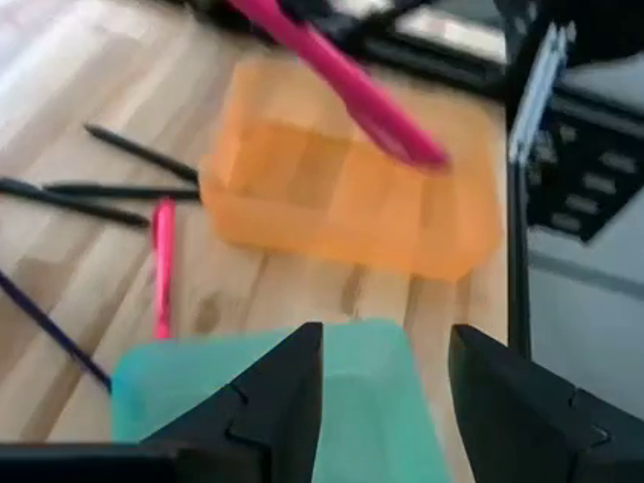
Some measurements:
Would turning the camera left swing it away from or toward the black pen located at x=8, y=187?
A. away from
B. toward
B.
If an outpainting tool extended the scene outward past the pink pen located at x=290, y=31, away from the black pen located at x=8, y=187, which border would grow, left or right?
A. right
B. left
A.
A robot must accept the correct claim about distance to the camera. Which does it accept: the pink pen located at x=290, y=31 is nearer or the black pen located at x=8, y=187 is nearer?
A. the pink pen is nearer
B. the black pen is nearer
A.
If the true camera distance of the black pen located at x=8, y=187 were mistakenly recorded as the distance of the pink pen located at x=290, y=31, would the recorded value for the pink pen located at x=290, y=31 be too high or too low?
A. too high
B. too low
A.
